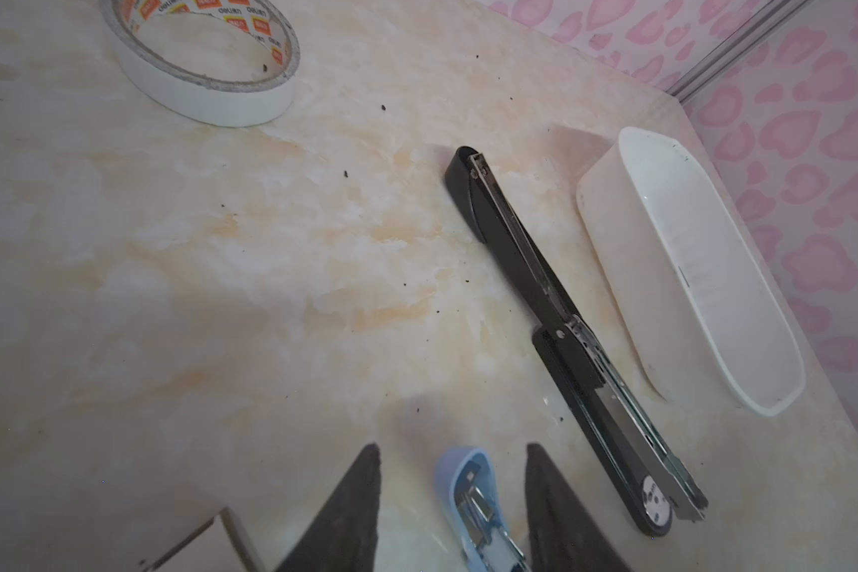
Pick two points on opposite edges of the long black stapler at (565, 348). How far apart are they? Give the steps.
True size ≈ 28.6 cm
Endpoints: (447, 167), (674, 516)
Size in the image = √((674 − 447)² + (516 − 167)²) = 416 px
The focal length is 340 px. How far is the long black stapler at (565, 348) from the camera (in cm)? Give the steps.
Depth = focal length × true size ÷ size in the image = 340 × 28.6 ÷ 416 = 23.4 cm
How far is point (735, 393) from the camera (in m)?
0.232
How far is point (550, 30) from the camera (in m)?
0.504
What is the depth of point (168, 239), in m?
0.161
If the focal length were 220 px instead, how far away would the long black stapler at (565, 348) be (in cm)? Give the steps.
Depth = focal length × true size ÷ size in the image = 220 × 28.6 ÷ 416 = 15.1 cm
